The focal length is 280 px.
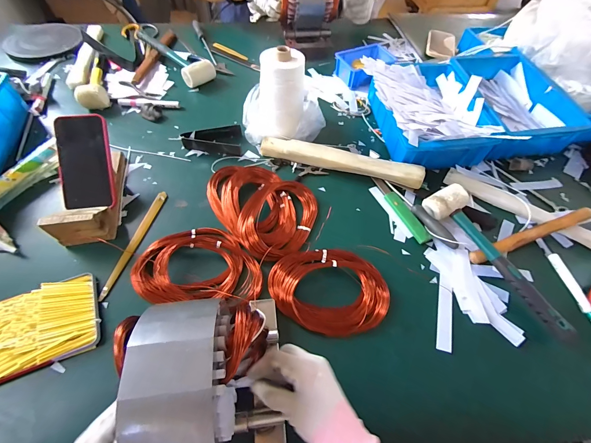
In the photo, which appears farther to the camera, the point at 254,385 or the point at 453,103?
the point at 453,103

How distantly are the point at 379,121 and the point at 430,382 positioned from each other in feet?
1.761

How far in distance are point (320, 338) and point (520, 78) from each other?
794 millimetres

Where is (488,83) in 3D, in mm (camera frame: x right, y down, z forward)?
(490, -351, 721)

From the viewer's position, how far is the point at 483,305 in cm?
46.1

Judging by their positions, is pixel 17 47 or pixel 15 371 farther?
pixel 17 47

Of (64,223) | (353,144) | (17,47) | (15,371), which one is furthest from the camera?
(17,47)

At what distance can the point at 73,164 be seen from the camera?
48.5 cm

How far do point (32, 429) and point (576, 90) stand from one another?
114.6 cm

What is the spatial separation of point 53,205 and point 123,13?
1.327 metres

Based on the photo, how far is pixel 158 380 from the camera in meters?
0.229

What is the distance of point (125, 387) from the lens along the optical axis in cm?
22.5

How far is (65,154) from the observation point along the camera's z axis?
18.98 inches

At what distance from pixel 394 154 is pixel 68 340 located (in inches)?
25.56

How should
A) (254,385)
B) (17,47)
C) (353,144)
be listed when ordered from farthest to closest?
(17,47)
(353,144)
(254,385)

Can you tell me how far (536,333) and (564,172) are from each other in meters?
0.423

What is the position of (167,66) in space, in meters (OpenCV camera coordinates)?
(-0.355, -0.429, 0.788)

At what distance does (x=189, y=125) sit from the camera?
26.47 inches

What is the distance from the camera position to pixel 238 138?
25.66 inches

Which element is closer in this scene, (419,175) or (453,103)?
(419,175)

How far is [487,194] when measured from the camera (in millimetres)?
566

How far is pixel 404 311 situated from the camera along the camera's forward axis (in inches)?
17.91

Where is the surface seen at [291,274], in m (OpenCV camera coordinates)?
(-0.006, 0.086, 0.459)
